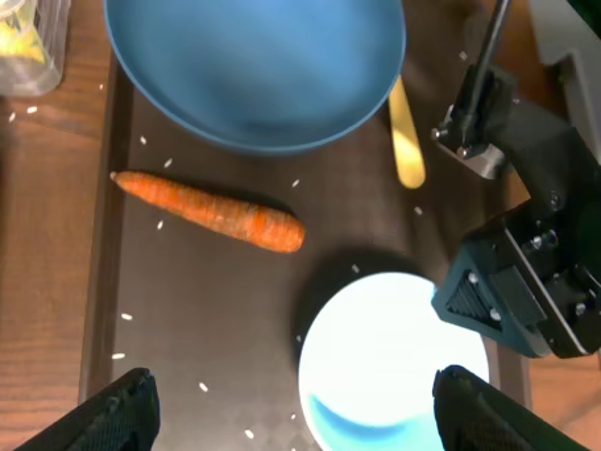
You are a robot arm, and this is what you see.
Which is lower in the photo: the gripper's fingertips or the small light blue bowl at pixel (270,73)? In the photo, the gripper's fingertips appear lower than the small light blue bowl at pixel (270,73).
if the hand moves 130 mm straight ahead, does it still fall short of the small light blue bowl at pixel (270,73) yes
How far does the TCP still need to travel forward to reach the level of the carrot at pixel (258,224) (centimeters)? 18.1 cm or so.
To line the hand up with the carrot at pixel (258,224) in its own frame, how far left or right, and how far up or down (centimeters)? Aligning the claw with the carrot at pixel (258,224) in the tool frame takes 2.1 cm left and 4.2 cm down.
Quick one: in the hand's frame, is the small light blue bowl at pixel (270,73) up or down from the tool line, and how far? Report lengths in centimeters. The TCP, moving up or down in the gripper's frame to center on the small light blue bowl at pixel (270,73), needs to go 4.1 cm up.
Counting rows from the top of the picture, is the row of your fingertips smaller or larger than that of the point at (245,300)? The row number is larger for the fingertips.
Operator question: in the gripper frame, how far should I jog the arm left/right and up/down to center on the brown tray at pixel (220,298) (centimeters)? The alignment correction needed for the brown tray at pixel (220,298) in the gripper frame is 4.8 cm left and 9.0 cm down.
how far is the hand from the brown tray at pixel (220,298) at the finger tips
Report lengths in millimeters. The fingertips are 198 mm from the brown tray at pixel (220,298).
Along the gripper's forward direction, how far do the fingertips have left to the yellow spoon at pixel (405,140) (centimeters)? 26.0 cm ahead.
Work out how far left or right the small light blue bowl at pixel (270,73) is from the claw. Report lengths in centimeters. 1.7 cm left, approximately.
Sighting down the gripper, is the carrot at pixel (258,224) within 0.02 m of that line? no
